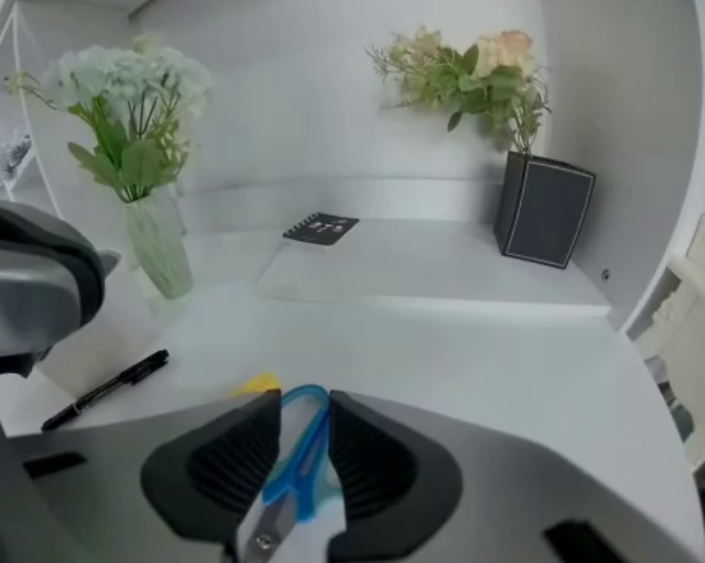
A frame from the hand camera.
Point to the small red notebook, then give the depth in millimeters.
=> The camera can't see the small red notebook from here.
